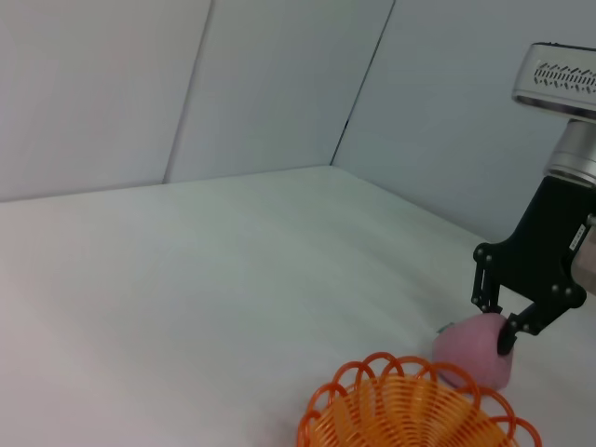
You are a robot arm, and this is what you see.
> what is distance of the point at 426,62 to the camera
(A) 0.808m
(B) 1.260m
(A)
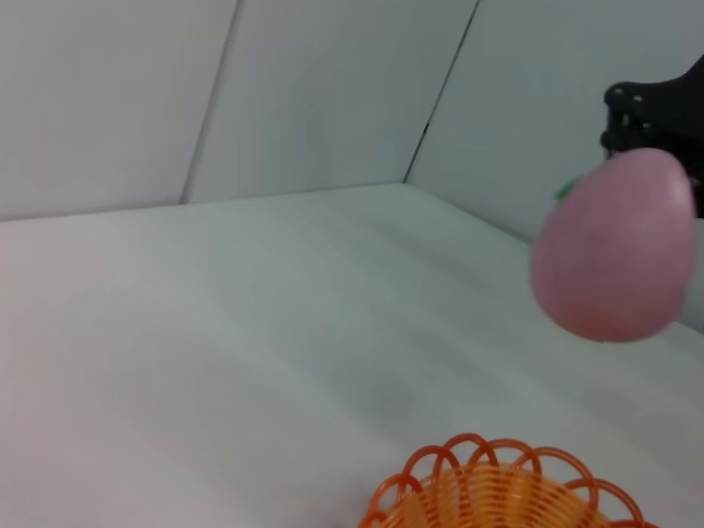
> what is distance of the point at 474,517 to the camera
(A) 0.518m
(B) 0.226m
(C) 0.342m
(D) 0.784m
(C)
